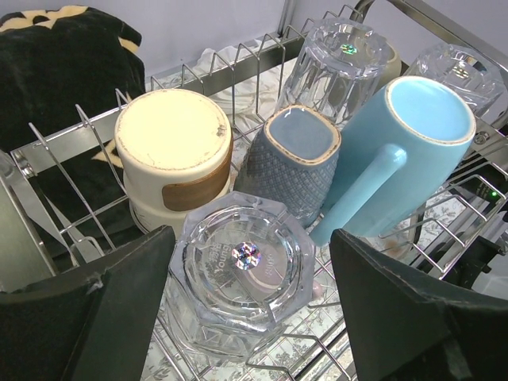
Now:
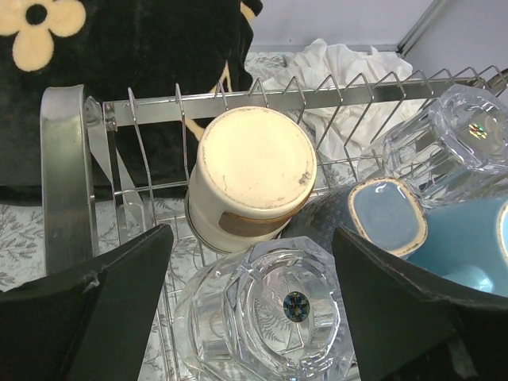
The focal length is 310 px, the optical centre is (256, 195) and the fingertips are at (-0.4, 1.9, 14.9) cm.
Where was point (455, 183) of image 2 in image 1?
[352, 101]
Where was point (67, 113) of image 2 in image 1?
out of view
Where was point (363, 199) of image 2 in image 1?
[278, 128]
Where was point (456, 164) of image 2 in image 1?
[345, 83]
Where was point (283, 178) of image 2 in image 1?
[202, 136]
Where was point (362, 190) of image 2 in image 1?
[273, 121]
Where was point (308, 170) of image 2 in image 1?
[221, 123]
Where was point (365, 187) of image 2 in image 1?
[275, 118]
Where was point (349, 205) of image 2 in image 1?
[267, 136]
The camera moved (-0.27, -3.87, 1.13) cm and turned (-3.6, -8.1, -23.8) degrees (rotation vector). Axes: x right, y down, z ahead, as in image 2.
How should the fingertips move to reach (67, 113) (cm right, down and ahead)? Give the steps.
Same point in image 1: out of view, so can't triangulate
Depth by eye ~ 15.6 cm
Right of the camera ~ -9.7 cm
Down from the camera ~ -4.2 cm
Offset = (right, down, depth) - fingertips = (-9.7, -4.2, 15.6) - (-0.4, 1.9, 14.9) = (-9.3, -6.1, 0.7) cm
Between the fingers? no
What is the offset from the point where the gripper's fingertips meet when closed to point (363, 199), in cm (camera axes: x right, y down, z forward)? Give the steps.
Same point in image 1: (278, 128)
Lens distortion: small
With the camera's turn undone = (278, 128) rotated by (3.6, 8.1, 23.8) degrees = (353, 130)
Disparity in y = 130 - 199 = -69 px
Pixels from centre = 130 - 195 = -65 px
Depth = (focal length * move down - pixels from centre * move ahead) / disparity = (310 * (-3.87) - (-65) * 1.13) / (-69) = (-1199.7 - (-73.45)) / (-69) = -1126.25 / (-69) = 16.3 cm
Right of the camera = (x - centre x) * depth / focal length = (363 - 256) * 16.3 / 310 = 5.6 cm
Down from the camera = (y - centre y) * depth / focal length = (199 - 195) * 16.3 / 310 = 0.2 cm
Offset = (right, down, depth) - fingertips = (5.6, 0.2, 16.3) - (-0.4, 1.9, 14.9) = (6.0, -1.7, 1.4) cm
Between the fingers? no
